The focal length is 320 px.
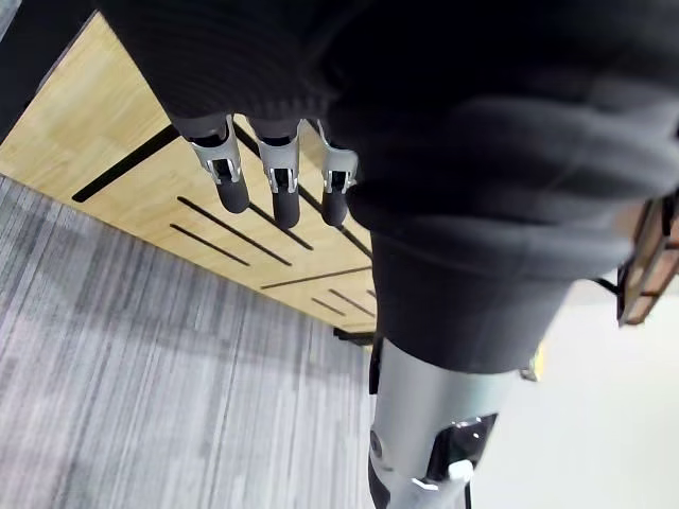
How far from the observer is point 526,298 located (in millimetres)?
64

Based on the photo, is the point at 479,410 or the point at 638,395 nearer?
the point at 479,410

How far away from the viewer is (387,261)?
0.07 meters

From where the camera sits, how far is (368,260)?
0.79 meters

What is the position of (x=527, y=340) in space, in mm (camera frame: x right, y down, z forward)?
(39, 17, 70)

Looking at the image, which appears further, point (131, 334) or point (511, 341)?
point (131, 334)

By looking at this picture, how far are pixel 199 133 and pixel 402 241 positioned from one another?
0.293ft

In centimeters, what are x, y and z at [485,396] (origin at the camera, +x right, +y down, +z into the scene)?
(3.1, 3.0, 7.3)

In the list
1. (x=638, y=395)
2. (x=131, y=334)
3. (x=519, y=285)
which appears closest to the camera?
(x=519, y=285)

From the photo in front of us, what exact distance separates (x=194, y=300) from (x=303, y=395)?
0.54 metres

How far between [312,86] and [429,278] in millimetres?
46

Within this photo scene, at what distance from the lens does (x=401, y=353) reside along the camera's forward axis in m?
0.08

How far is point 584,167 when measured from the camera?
53 mm

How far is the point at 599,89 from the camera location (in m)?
0.05

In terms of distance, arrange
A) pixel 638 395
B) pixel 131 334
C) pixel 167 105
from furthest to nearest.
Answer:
pixel 638 395
pixel 131 334
pixel 167 105

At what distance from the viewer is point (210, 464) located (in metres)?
0.86

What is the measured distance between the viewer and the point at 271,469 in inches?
39.92

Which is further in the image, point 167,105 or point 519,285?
point 167,105

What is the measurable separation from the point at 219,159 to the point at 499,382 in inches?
5.23

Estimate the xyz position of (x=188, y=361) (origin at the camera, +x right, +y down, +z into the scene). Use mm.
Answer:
(-427, 257, 855)

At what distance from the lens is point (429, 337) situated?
0.07 meters

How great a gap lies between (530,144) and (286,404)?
1.19 m
